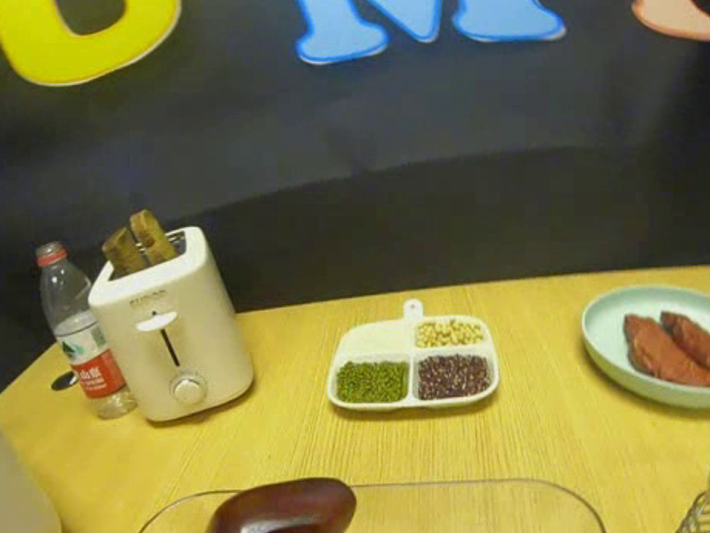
depth of the spot at (x=411, y=175) relative to the spot at (x=598, y=365), how much more
(Unit: m) Answer in a sentence.
My estimate is 0.222 m.
Which is closer: the spot at (x=608, y=207), the spot at (x=409, y=342)? Answer in a sentence.
The spot at (x=409, y=342) is closer to the camera.
Along the viewing direction, how far away is the spot at (x=22, y=407) in m? Answer in a sentence.
It's roughly 0.577 m from the lens.
What's the as-the-crow-flies distance from the spot at (x=263, y=121) to the spot at (x=608, y=207) in m? Tell me briefly.
Looks like 0.474 m.
